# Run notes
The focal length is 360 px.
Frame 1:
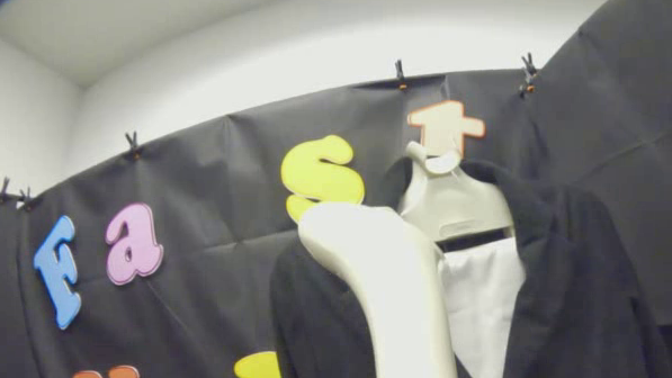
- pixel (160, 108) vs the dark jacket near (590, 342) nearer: dark jacket near (590, 342)
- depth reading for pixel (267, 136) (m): 0.92
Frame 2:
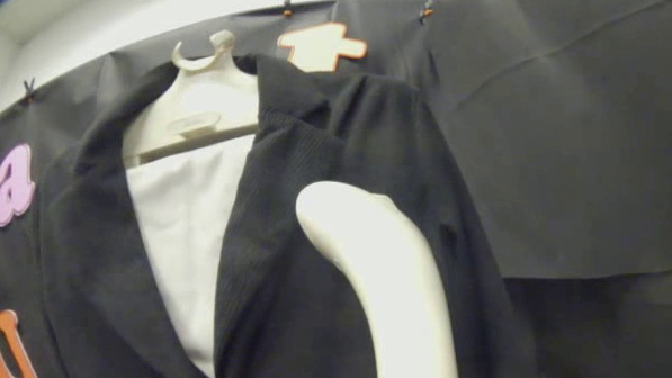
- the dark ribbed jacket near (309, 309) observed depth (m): 0.24
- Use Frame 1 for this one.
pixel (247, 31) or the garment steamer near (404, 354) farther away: pixel (247, 31)
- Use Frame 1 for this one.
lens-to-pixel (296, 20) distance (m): 1.08
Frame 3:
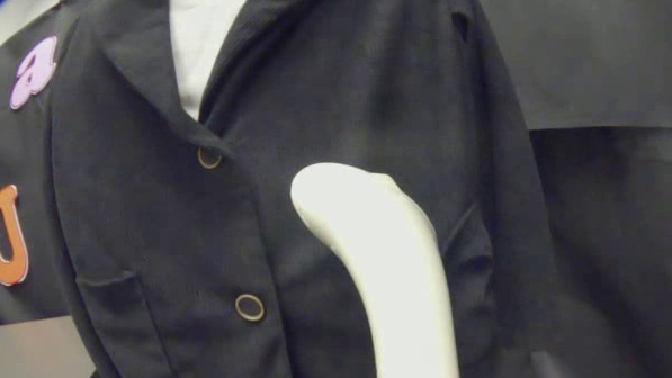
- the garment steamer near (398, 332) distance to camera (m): 0.11
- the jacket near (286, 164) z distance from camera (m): 0.25
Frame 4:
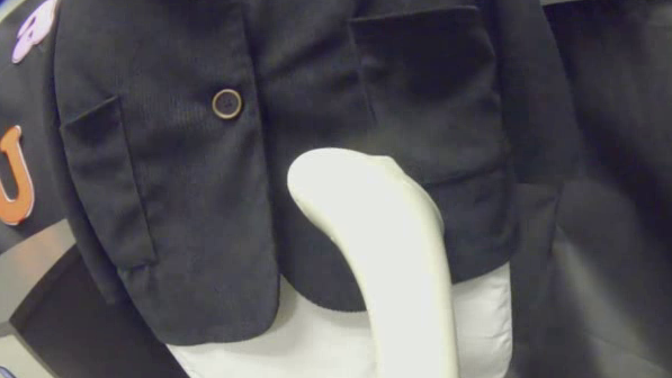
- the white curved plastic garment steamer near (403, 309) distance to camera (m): 0.12
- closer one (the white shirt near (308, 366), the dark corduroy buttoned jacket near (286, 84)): dark corduroy buttoned jacket
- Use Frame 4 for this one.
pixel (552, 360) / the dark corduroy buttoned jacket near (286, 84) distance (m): 0.97
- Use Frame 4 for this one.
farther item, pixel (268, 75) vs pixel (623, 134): pixel (623, 134)
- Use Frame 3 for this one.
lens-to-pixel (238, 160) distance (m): 0.24
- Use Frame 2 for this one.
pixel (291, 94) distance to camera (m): 0.28
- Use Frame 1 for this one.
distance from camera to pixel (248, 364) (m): 0.71
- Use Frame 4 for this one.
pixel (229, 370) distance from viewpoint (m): 0.27
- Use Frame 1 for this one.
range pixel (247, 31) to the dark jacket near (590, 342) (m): 1.29
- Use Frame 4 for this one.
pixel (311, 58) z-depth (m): 0.22
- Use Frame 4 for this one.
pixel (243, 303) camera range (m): 0.24
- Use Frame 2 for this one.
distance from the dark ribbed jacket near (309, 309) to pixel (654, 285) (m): 0.40
